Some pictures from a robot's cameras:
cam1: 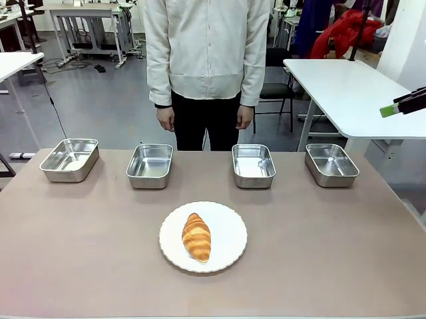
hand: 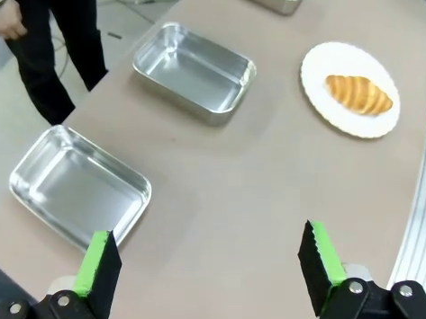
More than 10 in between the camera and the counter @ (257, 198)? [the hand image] Yes.
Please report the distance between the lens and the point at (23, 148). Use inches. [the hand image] 54.9
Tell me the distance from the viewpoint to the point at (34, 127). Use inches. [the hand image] 56.6
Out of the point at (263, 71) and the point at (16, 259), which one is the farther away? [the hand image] point at (263, 71)
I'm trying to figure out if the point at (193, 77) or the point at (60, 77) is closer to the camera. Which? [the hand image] point at (193, 77)
